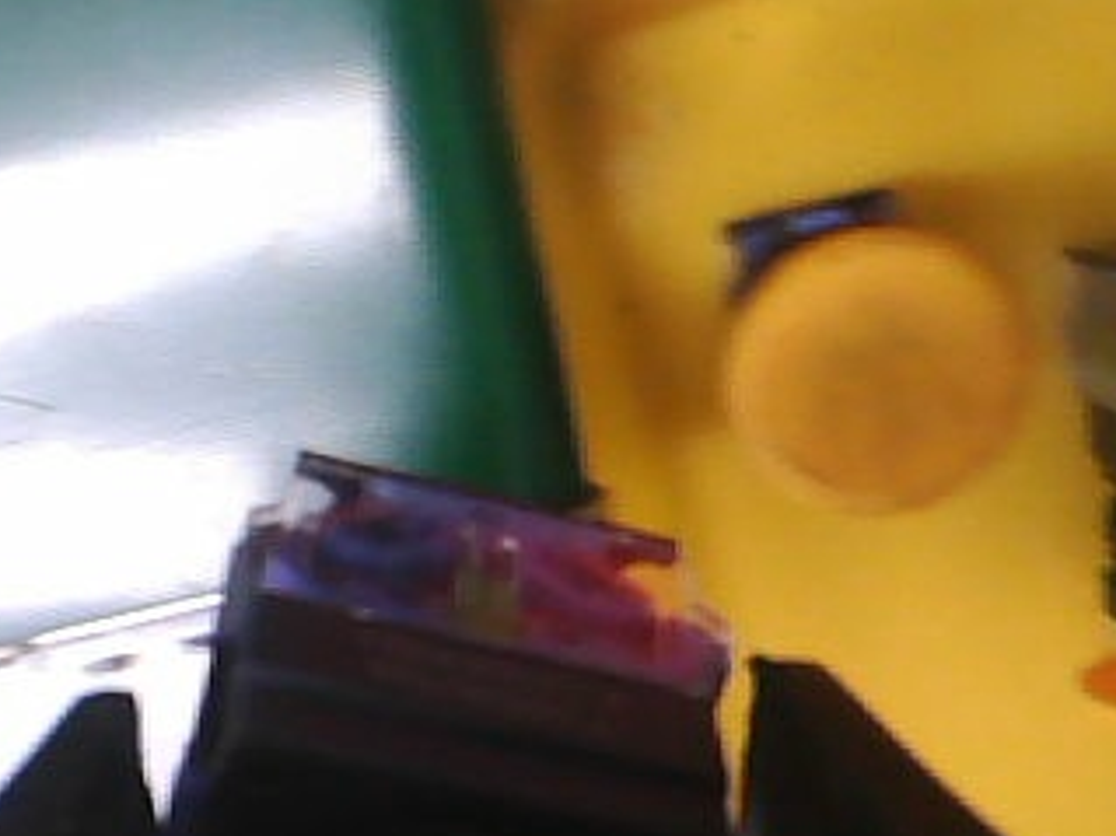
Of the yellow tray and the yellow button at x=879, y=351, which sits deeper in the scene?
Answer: yellow tray
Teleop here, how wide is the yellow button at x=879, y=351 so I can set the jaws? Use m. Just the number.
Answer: 0.036
